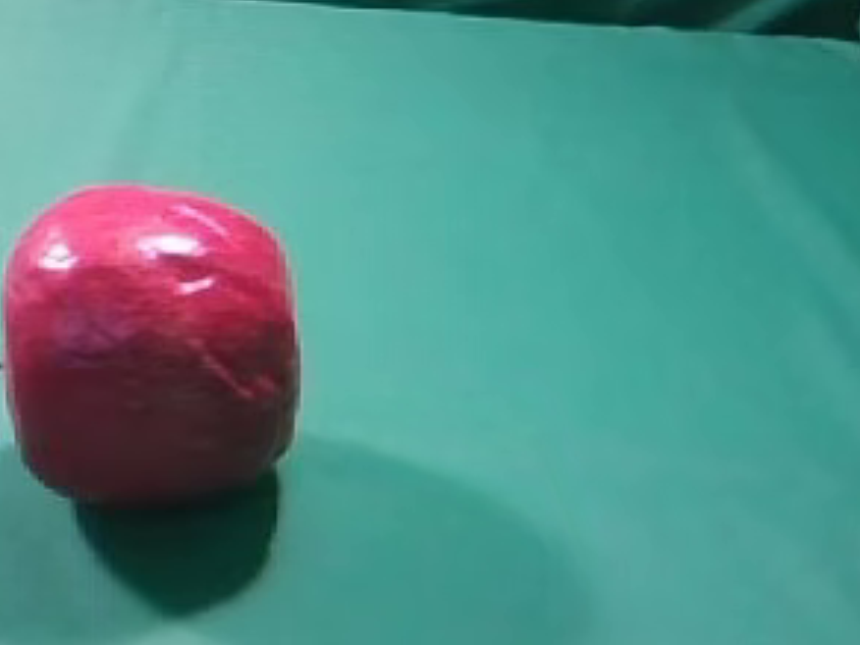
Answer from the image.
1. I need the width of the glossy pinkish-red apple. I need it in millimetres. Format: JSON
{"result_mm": 67}
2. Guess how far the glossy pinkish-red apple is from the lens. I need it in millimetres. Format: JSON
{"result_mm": 325}
